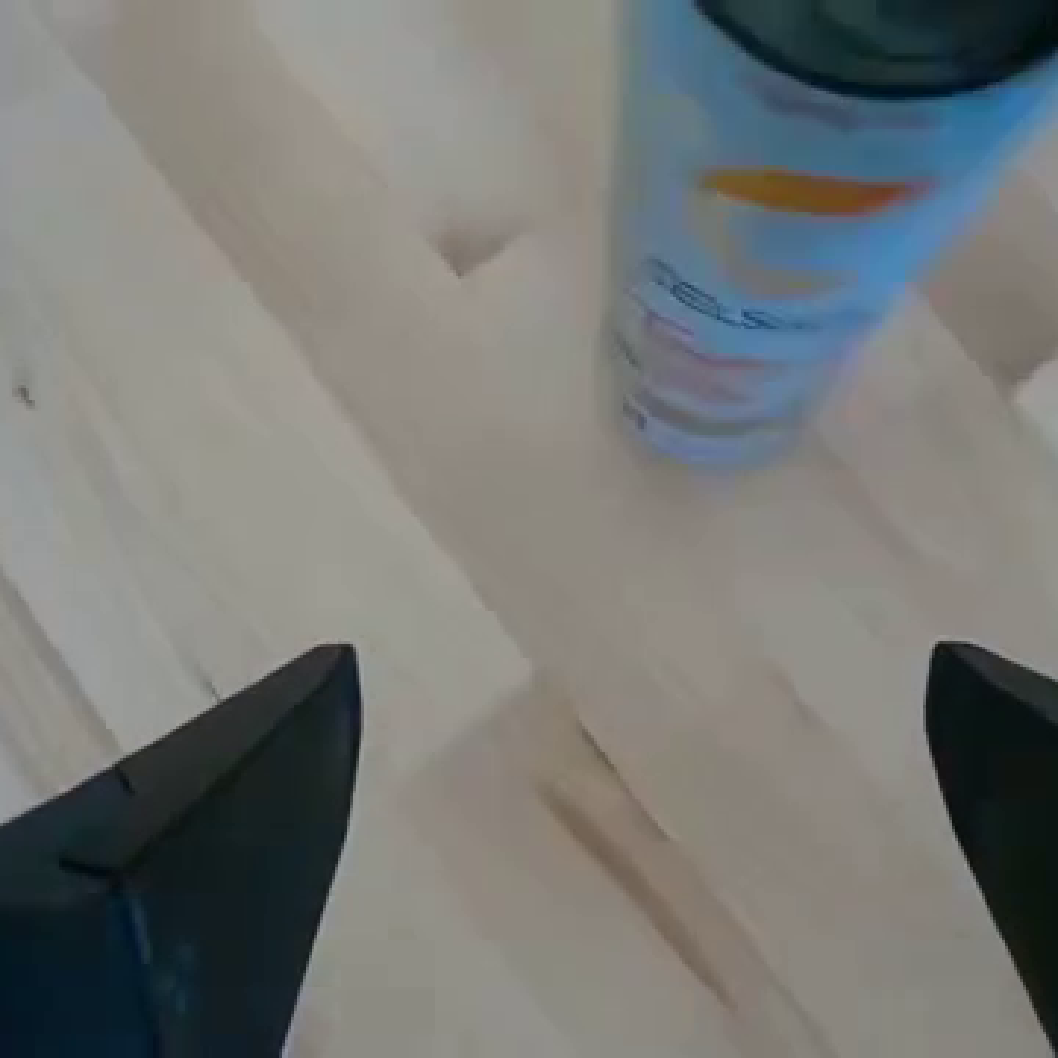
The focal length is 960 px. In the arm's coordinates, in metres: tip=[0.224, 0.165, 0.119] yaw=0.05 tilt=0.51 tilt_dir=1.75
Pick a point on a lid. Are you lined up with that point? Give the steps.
Lid: at (891, 48)
Going straight down, the gripper lands at: (659, 677)
Offset right in the image ≈ 0.022 m
Offset up in the image ≈ 0.064 m
Image right, in the arm's axes = (cos(yaw), sin(yaw)) = (cos(0.05), sin(0.05)) = (0.999, 0.050)
Image up, in the arm's axes = (-sin(yaw), cos(yaw)) = (-0.050, 0.999)
Move = offset right × image right + offset up × image up = 0.022 × (0.999, 0.050) + 0.064 × (-0.050, 0.999) = (0.019, 0.065) m
Goal = tip + move = (0.224, 0.165) + (0.019, 0.065) = (0.243, 0.230) m
Distance to move = √(0.019² + 0.065²) = 0.068 m
Lined up (within 0.02 m)? 0.068 ≥ 0.02, so no
